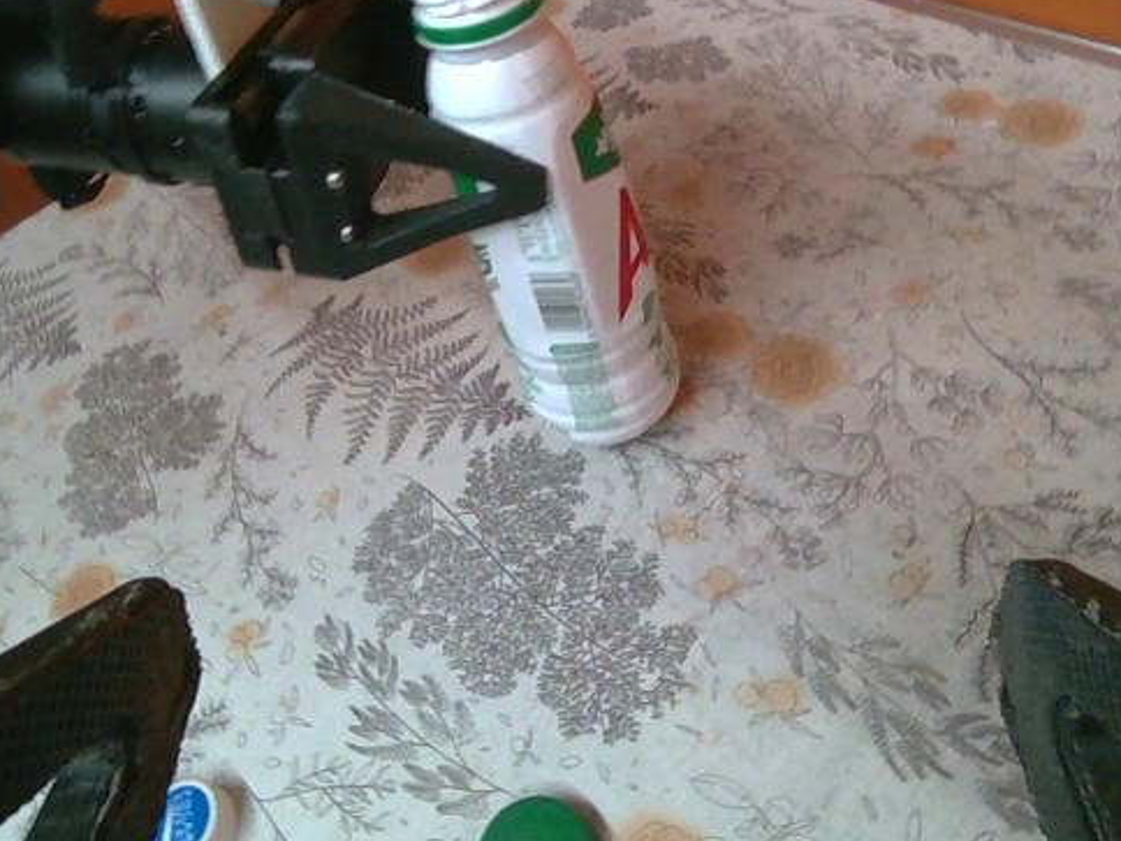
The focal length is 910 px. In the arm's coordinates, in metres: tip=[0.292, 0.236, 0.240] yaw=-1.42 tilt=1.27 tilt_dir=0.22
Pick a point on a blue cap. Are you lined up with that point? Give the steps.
Blue cap: pixel (193, 821)
Spot straight below the gripper: below the image
Offset right in the image ~ -0.187 m
Offset up in the image ~ 0.051 m
Image right, in the arm's axes = (cos(yaw), sin(yaw)) = (cos(-1.42), sin(-1.42)) = (0.150, -0.989)
Image up, in the arm's axes = (-sin(yaw), cos(yaw)) = (0.989, 0.150)
Move = offset right * image right + offset up * image up = -0.187 * (0.150, -0.989) + 0.051 * (0.989, 0.150) = (0.022, 0.193) m
Target = tip + move = (0.292, 0.236) + (0.022, 0.193) = (0.314, 0.429) m
Length of the move = sqrt(0.022**2 + 0.193**2) = 0.194 m
Lined up (within 0.02 m)? 0.194 >= 0.02, so no
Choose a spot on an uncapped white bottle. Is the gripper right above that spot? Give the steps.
Uncapped white bottle: pixel (570, 269)
Spot straight below the gripper: below the image
Offset right in the image ~ -0.030 m
Offset up in the image ~ 0.188 m
Image right, in the arm's axes = (cos(yaw), sin(yaw)) = (cos(-1.42), sin(-1.42)) = (0.150, -0.989)
Image up, in the arm's axes = (-sin(yaw), cos(yaw)) = (0.989, 0.150)
Move = offset right * image right + offset up * image up = -0.030 * (0.150, -0.989) + 0.188 * (0.989, 0.150) = (0.181, 0.058) m
Target = tip + move = (0.292, 0.236) + (0.181, 0.058) = (0.473, 0.294) m
Length of the move = sqrt(0.181**2 + 0.058**2) = 0.190 m
Lined up (within 0.02 m)? 0.190 >= 0.02, so no
